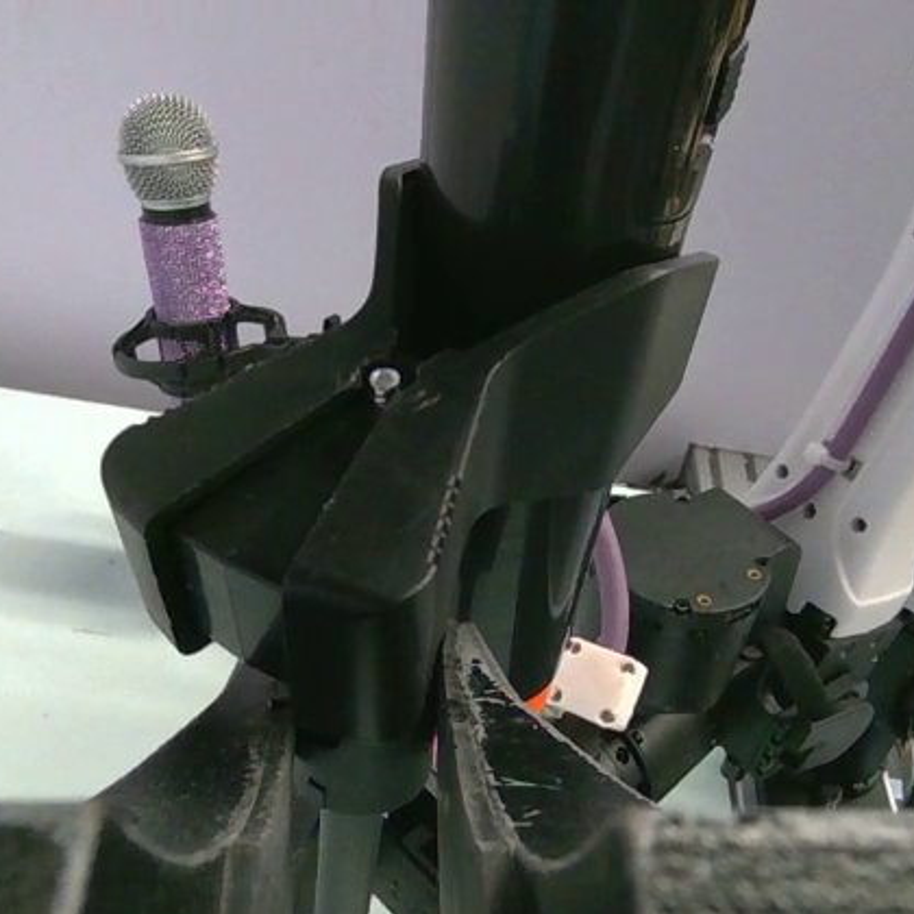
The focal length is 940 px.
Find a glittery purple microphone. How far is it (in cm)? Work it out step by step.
Location: (170, 151)
Edge pixels: (163, 94), (183, 326)
Size in the image = √((183 - 163)² + (326 - 94)²) = 233 px
True size ≈ 11.4 cm
Distance from the camera = focal length · true size / size in the image = 940 · 11.4 / 233 = 46.0 cm
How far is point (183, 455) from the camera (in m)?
0.101
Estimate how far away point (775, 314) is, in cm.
70.3
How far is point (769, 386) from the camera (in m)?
0.738
